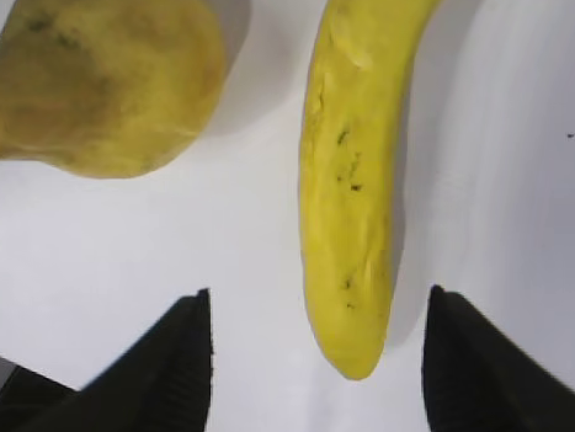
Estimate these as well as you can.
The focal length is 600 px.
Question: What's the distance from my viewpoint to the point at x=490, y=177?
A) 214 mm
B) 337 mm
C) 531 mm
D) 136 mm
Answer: A) 214 mm

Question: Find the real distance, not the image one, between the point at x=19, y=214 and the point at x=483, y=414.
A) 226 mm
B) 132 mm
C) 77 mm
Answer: A) 226 mm

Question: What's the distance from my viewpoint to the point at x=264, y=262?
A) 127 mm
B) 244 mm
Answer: B) 244 mm

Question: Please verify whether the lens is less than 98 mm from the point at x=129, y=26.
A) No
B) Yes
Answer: A) No

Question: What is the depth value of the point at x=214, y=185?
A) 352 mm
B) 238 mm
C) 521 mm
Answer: B) 238 mm

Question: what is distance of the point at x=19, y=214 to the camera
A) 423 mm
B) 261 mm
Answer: B) 261 mm

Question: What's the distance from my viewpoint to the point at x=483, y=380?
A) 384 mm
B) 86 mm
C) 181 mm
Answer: B) 86 mm

